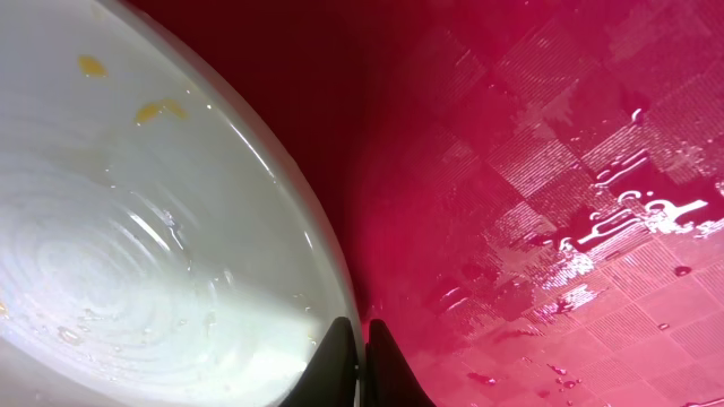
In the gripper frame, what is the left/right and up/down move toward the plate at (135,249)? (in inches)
Left 2.5 in and up 0.7 in
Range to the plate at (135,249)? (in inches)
4.0 in
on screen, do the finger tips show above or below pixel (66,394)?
Above
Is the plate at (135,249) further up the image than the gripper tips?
Yes
